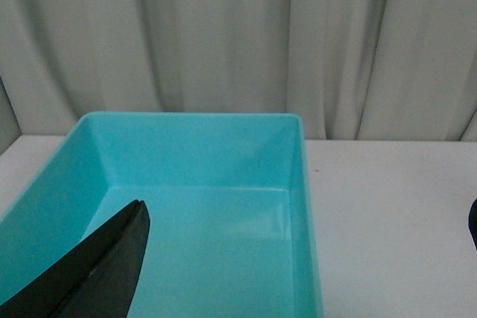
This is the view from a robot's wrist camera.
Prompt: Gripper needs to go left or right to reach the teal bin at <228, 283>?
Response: left

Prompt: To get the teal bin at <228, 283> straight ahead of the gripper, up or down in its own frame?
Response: down

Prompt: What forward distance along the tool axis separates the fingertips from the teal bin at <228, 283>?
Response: 16.9 centimetres

